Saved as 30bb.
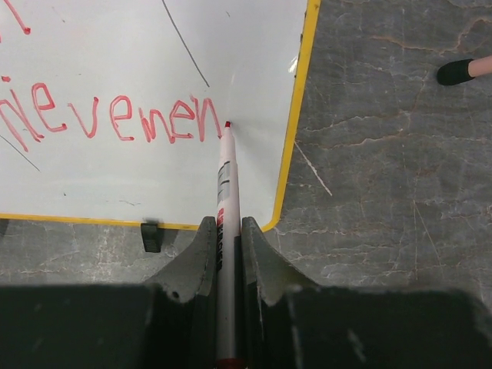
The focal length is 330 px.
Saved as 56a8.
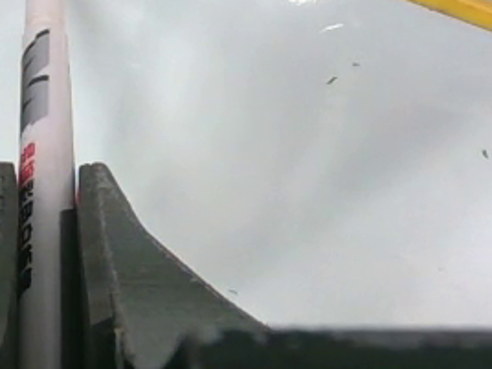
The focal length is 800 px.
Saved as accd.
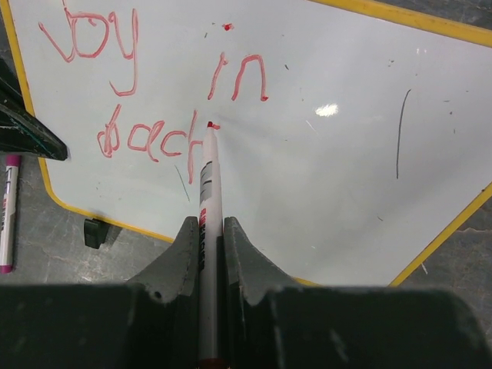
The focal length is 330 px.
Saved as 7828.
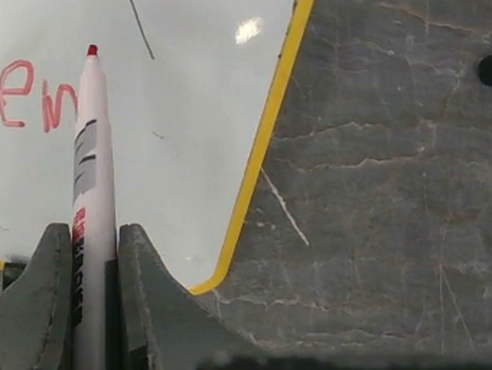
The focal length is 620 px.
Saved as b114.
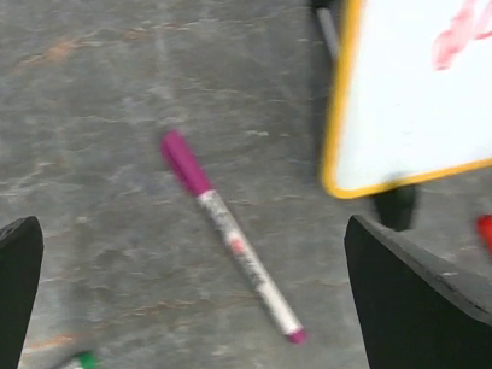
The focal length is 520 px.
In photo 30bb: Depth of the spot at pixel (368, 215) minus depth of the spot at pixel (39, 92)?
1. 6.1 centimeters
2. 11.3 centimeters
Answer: 2
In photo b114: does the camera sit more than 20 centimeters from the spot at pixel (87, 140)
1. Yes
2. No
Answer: 1
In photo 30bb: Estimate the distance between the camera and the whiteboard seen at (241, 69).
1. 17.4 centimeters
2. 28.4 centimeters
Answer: 1
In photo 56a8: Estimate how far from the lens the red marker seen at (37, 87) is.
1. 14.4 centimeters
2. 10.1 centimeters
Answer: 1
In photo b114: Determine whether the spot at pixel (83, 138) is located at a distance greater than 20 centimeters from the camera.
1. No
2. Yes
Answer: 2
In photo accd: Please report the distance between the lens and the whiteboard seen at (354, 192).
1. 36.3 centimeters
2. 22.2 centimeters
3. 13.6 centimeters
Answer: 2
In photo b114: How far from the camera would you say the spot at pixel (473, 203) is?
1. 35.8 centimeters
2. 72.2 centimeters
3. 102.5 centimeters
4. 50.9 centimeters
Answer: 1
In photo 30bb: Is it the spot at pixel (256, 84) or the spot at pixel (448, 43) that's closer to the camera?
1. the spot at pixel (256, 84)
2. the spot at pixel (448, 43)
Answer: 1
